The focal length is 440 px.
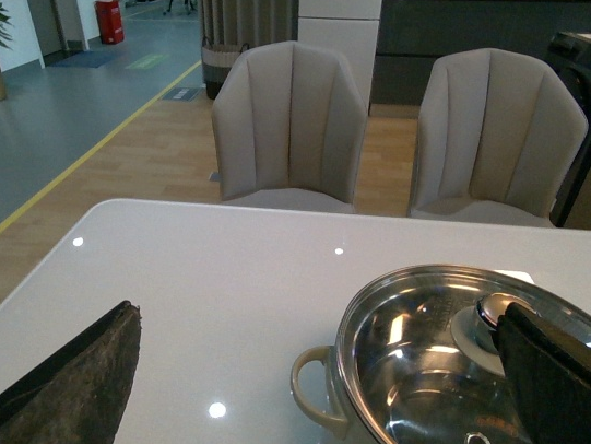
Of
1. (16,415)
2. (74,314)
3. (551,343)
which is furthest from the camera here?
(74,314)

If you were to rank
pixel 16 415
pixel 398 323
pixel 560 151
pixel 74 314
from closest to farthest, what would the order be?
pixel 16 415
pixel 398 323
pixel 74 314
pixel 560 151

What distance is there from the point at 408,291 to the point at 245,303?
0.854ft

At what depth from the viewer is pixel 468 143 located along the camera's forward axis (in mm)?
1348

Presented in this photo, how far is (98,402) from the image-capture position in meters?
0.079

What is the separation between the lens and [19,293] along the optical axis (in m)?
0.614

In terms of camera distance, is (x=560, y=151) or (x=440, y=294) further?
(x=560, y=151)

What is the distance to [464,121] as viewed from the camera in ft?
4.285

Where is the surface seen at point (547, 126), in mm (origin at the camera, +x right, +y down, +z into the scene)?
(702, -266, 1242)

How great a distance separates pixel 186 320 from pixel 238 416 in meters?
0.167

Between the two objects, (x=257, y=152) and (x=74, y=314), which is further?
(x=257, y=152)

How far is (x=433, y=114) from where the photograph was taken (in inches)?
50.41

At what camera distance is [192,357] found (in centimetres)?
52.4

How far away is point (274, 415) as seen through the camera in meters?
0.458

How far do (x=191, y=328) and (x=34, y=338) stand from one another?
0.662 ft

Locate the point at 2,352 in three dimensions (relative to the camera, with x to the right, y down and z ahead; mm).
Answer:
(-364, 163, 521)

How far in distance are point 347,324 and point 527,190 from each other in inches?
46.97

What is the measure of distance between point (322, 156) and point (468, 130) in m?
0.444

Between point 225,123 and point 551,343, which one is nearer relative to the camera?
point 551,343

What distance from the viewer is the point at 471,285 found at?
17.21 inches

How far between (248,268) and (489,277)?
36.0 cm

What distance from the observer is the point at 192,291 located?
0.631 meters

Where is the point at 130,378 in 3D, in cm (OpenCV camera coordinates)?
(-3.6, 3.4, 9.3)
